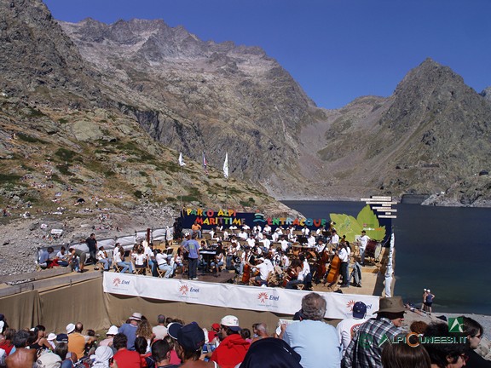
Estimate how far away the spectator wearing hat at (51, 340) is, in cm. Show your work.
Opposite edges: (53, 332), (51, 349)
True span ≈ 36.0 cm
Apparent span = √((53 − 51)² + (349 − 332)²) = 17 px
Focal length ≈ 410 px
Distance from the camera = focal length × true span / apparent span = 410 × 36.0 / 17 = 868.2 cm
